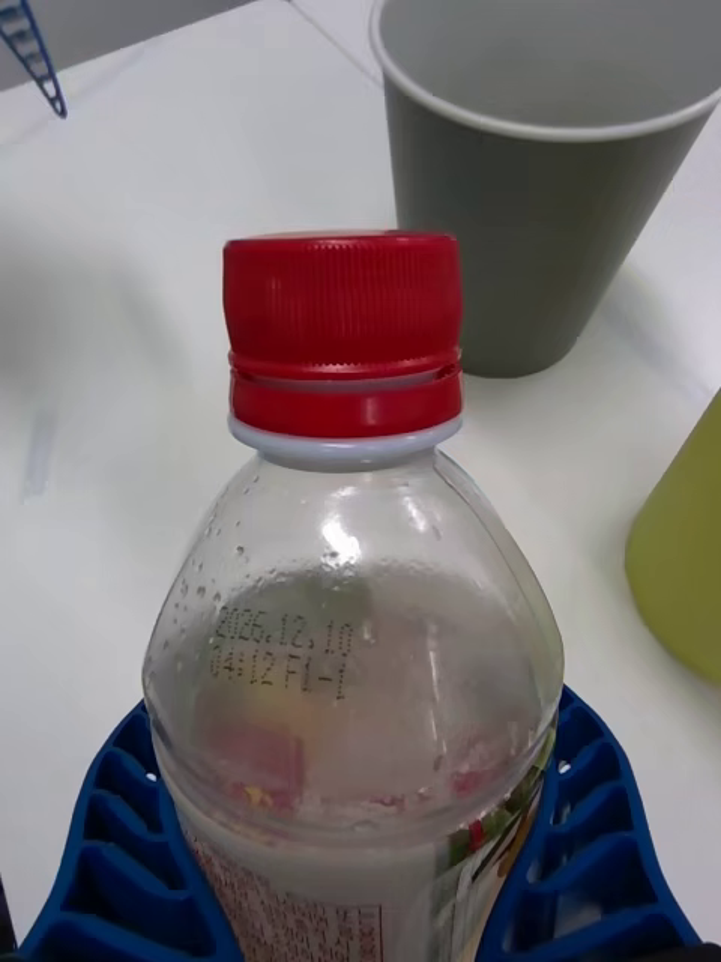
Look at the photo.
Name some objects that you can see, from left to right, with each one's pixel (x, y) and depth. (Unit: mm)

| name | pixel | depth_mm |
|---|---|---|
| gray cup | [544, 136] | 276 |
| yellow-green cup | [673, 544] | 338 |

